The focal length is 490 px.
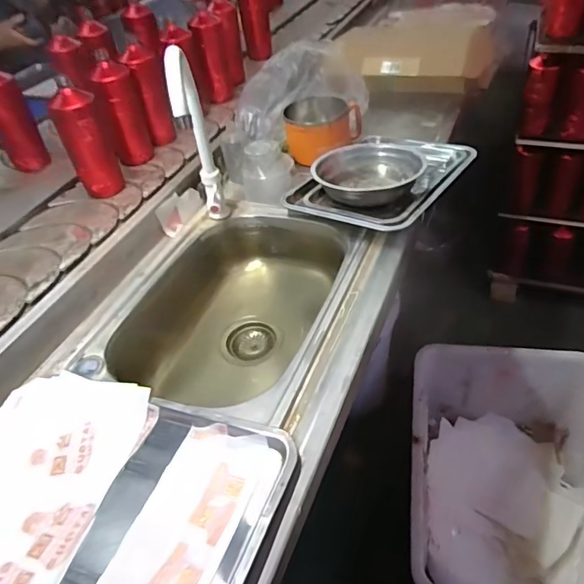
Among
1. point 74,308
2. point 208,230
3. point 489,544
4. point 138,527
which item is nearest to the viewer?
point 138,527

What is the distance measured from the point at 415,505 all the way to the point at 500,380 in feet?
1.518

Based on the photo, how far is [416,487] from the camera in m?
0.932

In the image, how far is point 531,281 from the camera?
5.118ft

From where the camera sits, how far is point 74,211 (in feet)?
3.441

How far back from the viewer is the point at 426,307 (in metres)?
1.660

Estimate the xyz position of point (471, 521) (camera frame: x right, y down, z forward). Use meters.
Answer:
(0.403, 0.515, 1.049)

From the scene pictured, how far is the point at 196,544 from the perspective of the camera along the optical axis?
488 mm

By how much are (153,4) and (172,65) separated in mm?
2146

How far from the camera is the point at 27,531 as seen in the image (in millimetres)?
533

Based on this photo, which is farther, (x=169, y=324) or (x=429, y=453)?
(x=429, y=453)

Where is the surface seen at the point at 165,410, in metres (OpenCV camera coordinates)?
(-0.153, 0.146, 0.612)

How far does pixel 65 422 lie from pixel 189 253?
385 millimetres

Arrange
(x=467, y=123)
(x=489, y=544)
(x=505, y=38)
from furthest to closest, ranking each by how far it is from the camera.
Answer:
(x=505, y=38), (x=467, y=123), (x=489, y=544)

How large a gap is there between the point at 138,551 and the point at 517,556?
0.900 meters

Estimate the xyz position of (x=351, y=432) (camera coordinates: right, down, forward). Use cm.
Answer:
(16.3, 38.1, 130.2)

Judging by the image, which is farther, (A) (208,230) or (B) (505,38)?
(B) (505,38)

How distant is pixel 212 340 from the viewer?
83.5cm

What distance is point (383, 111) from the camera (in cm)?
114.7

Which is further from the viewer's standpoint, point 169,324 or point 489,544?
point 489,544

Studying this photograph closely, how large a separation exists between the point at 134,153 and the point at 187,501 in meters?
0.823

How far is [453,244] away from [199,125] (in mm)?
1036

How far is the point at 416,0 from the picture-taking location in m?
1.993
